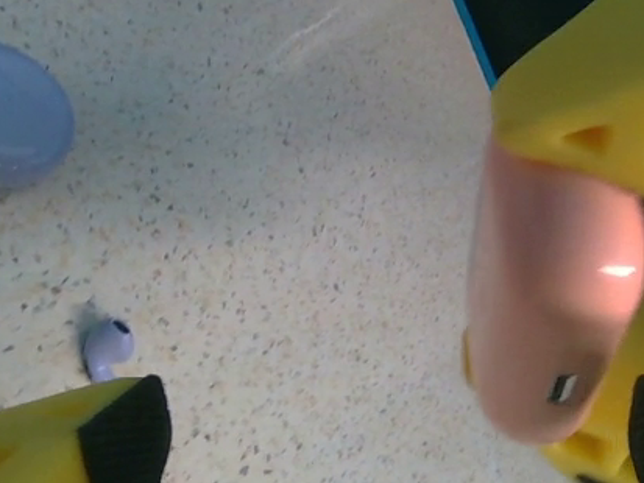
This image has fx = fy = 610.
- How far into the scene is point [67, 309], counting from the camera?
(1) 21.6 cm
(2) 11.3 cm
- 1
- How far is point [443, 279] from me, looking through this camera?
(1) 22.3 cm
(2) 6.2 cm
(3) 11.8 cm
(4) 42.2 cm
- 4
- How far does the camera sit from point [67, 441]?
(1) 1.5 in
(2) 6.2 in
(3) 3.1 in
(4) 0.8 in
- 3
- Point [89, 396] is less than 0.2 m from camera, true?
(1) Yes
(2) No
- 1
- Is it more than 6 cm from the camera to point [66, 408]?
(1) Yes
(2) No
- 1
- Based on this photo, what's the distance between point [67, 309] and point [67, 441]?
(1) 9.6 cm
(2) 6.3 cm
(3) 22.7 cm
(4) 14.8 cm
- 4
